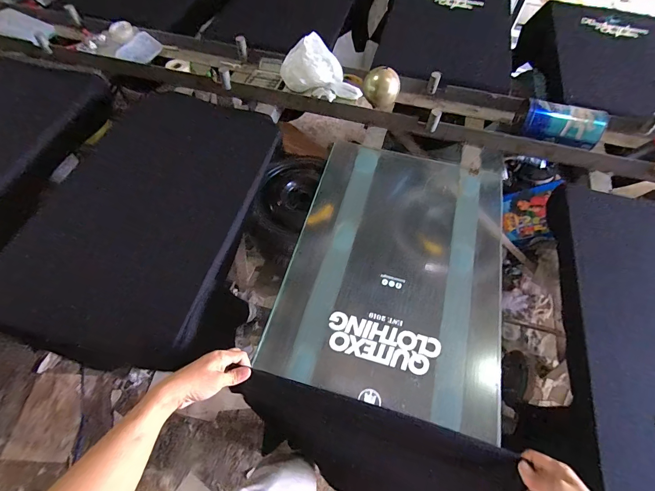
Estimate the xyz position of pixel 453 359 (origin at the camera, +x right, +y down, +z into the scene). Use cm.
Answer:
(22.2, 20.0, 58.8)

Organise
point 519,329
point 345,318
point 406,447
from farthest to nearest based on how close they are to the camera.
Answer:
point 519,329
point 406,447
point 345,318

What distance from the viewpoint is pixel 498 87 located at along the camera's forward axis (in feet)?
4.010

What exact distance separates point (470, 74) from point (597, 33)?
43.5 centimetres

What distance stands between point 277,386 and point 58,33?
4.694ft

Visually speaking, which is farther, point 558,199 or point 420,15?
point 420,15

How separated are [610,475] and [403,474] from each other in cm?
56.1

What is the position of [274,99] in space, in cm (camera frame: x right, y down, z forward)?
(-15.1, -41.7, 95.3)

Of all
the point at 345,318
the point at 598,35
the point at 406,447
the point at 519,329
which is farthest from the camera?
the point at 519,329

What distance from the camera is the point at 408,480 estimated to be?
91.6cm

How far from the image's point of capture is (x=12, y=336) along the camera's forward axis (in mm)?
1522

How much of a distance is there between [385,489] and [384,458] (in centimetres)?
8.1

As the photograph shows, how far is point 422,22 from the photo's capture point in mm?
1314

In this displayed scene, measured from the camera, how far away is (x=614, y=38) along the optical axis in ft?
3.841

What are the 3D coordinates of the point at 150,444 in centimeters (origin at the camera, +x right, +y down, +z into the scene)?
(-22.8, 25.7, 43.1)

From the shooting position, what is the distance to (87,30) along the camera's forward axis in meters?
1.129

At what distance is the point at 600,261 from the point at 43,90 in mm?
1676

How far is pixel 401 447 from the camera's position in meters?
0.940

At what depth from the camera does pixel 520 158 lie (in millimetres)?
1349

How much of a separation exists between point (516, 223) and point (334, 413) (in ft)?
3.496

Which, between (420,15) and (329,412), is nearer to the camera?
(329,412)

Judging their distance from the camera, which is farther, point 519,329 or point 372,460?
point 519,329

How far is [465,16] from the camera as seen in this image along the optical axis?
126.0 centimetres
